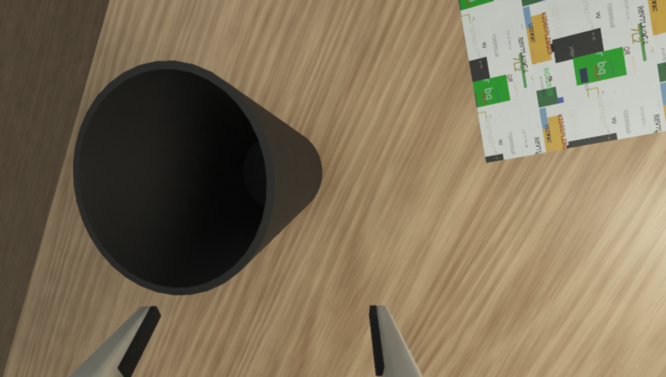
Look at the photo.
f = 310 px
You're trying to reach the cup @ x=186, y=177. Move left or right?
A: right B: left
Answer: B: left
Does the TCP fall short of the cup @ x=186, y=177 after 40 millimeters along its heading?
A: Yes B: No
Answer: A: Yes
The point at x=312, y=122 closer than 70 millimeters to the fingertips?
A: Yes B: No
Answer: B: No
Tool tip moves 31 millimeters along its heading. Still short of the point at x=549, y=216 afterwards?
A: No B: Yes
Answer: B: Yes
